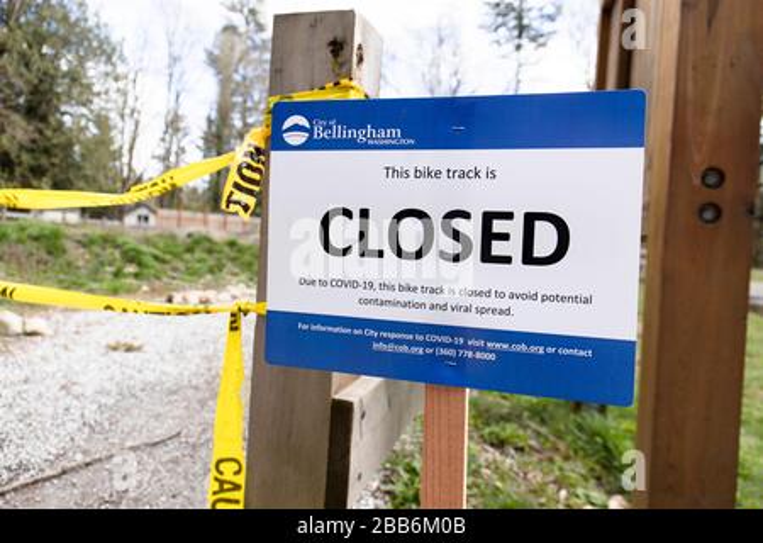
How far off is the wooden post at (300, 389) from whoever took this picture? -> 854 mm.
